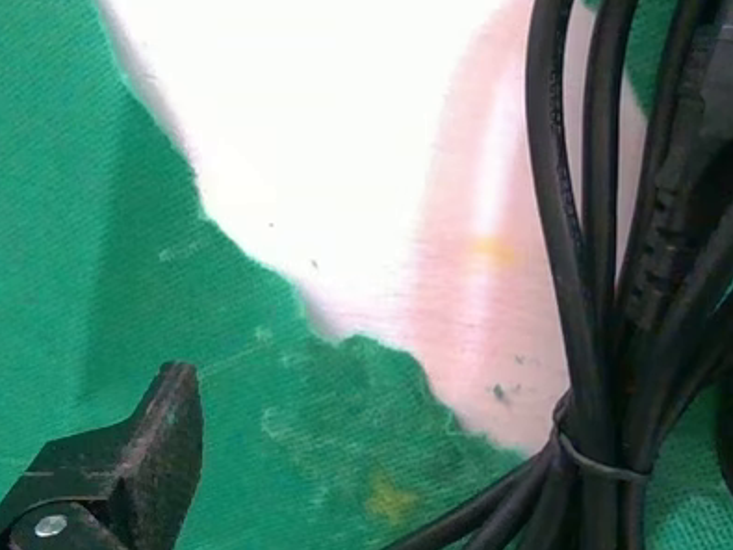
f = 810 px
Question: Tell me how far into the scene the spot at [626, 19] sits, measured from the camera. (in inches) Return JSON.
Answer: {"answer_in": 4.9}

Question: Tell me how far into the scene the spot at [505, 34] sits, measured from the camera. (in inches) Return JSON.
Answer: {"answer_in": 5.9}

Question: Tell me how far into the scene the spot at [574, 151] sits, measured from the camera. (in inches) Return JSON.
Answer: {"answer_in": 5.6}

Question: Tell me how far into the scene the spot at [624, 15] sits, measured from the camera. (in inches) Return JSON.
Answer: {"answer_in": 4.8}

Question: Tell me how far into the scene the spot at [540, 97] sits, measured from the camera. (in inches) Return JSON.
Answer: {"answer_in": 5.0}

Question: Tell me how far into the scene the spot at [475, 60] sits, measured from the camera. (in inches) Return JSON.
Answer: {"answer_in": 6.1}

